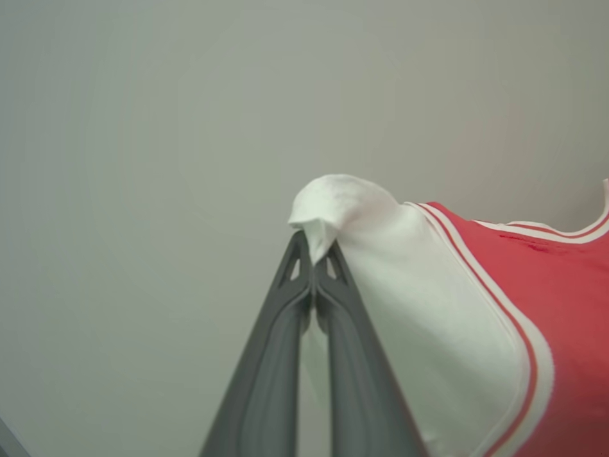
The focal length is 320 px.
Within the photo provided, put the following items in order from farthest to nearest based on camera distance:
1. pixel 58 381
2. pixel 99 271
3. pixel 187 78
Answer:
1. pixel 58 381
2. pixel 99 271
3. pixel 187 78

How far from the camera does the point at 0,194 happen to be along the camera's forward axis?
288 mm

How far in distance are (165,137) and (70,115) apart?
0.088m

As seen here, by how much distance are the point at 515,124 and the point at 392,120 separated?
0.382 ft

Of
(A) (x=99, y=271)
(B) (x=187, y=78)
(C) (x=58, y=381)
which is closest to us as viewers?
(B) (x=187, y=78)

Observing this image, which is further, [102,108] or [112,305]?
[112,305]

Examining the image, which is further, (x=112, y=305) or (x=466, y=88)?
(x=112, y=305)

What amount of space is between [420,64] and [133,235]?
0.312m

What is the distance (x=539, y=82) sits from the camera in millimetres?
276

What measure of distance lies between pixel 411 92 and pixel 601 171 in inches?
8.22

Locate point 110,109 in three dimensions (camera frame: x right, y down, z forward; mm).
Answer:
(-175, -107, 272)

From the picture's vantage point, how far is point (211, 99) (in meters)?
0.272

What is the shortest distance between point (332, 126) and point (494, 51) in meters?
0.157

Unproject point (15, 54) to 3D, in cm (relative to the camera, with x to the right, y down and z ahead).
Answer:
(-25.6, -15.5, 25.6)

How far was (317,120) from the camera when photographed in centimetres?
28.0

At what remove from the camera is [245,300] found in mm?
325

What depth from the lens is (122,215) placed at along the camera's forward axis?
0.977ft

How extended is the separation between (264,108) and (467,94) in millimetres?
184

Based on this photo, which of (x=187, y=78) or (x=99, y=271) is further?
(x=99, y=271)

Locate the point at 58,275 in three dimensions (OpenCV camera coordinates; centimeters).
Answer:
(-25.3, 4.9, 31.3)

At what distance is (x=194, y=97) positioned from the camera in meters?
0.272

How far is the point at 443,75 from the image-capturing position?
272mm

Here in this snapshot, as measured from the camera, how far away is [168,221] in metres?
0.301
